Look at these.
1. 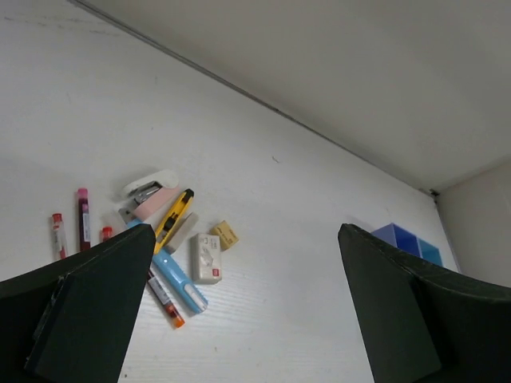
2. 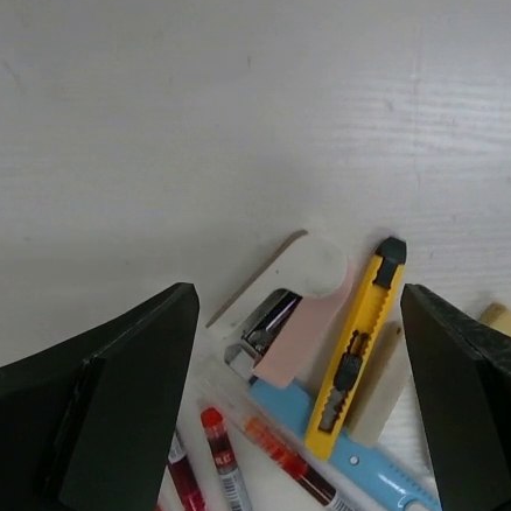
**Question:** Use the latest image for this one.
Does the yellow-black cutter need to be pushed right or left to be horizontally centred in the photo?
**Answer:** left

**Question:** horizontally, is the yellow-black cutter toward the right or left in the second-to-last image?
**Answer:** left

